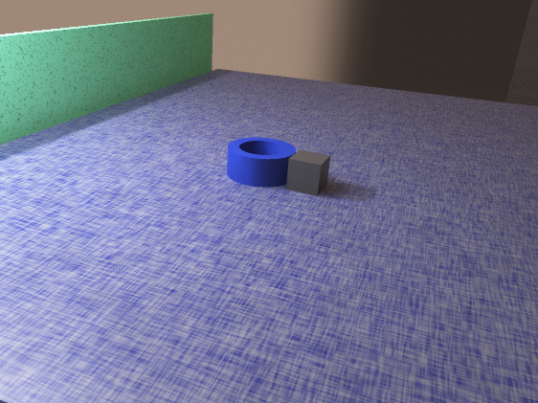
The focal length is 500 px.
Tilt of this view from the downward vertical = 66 deg
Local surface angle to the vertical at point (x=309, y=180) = 0 deg
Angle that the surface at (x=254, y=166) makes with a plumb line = 0 deg
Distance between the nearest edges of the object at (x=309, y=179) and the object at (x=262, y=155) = 0.5 cm
